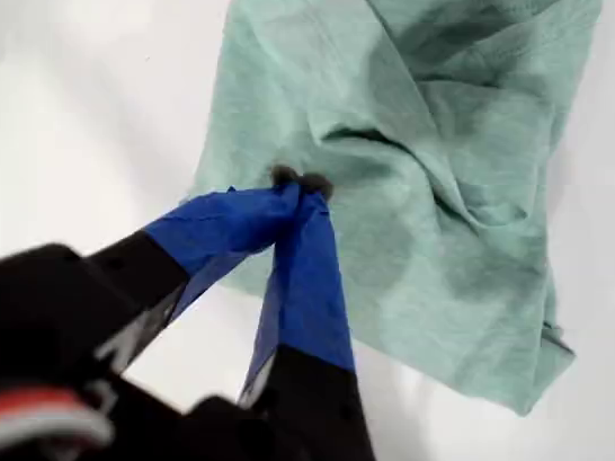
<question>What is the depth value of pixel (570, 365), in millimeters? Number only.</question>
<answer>250</answer>
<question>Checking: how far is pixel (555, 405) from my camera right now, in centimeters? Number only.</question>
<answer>25.4</answer>
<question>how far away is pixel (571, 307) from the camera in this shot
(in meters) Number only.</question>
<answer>0.248</answer>
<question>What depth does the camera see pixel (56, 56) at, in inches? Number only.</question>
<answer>13.2</answer>
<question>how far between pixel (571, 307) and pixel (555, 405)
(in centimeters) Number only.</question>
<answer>4.5</answer>
